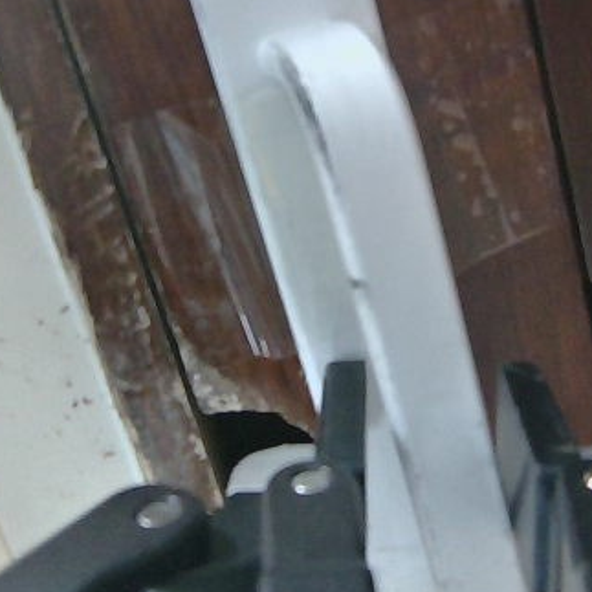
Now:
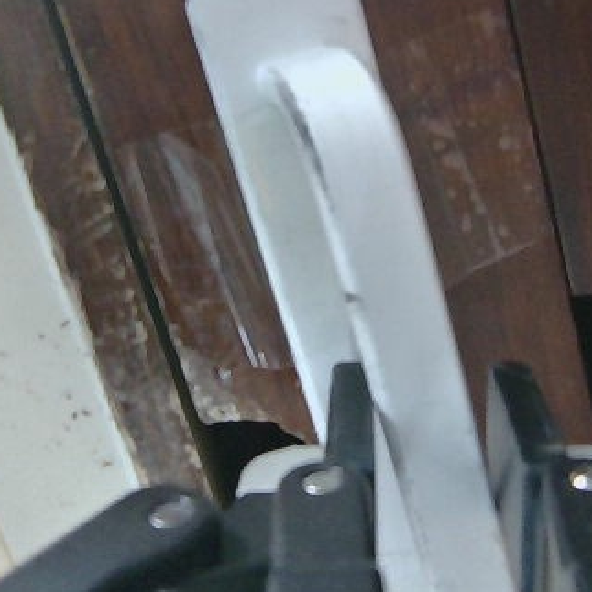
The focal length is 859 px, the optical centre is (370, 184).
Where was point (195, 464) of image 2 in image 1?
[200, 455]
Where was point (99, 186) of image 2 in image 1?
[101, 165]
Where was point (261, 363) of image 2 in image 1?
[263, 352]
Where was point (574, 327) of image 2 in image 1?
[590, 314]
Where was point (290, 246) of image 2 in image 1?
[296, 229]
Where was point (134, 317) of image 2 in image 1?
[137, 303]
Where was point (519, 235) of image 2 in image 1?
[532, 220]
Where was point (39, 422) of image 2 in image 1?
[36, 410]
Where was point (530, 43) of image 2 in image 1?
[547, 18]
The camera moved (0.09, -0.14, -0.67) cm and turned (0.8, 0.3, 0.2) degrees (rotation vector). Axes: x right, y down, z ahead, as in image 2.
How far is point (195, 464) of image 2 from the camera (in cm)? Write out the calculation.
Match in image 1: (200, 455)
Lens distortion: small
With the camera's turn undone = (200, 455) rotated by (-0.8, -0.3, -0.2) degrees = (196, 469)
Shift in y = 469 - 464 = 5 px, too small to triangulate
Depth ≈ 17.6 cm
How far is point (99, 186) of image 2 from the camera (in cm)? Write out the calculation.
Match in image 1: (101, 165)
Lens distortion: small
With the camera's turn undone = (101, 165) rotated by (-0.8, -0.3, -0.2) degrees = (96, 178)
Shift in y = 178 - 186 = -8 px, too small to triangulate
Depth ≈ 16.2 cm
